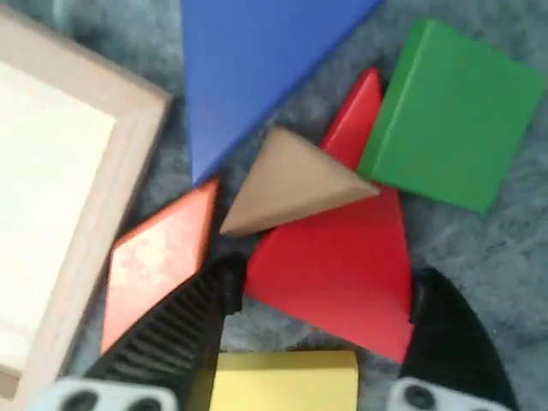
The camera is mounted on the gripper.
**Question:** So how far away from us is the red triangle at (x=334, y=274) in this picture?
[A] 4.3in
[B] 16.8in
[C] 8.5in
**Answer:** [A]

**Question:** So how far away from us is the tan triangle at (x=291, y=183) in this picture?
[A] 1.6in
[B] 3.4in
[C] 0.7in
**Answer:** [B]

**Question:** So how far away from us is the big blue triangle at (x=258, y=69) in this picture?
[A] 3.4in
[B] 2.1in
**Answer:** [A]

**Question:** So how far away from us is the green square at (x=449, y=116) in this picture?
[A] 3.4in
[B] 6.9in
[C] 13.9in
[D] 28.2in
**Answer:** [A]

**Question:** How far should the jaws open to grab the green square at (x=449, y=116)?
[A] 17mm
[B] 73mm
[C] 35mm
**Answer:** [C]

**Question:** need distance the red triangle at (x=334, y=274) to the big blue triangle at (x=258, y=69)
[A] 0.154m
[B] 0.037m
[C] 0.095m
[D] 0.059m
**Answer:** [D]

